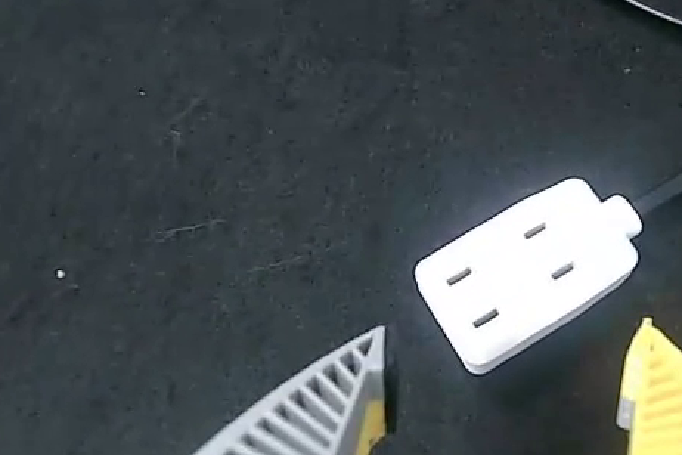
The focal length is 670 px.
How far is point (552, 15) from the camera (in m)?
0.20
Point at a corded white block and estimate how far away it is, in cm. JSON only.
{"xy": [527, 269], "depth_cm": 16.0}
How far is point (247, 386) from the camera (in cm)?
17.7
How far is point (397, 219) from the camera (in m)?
0.19
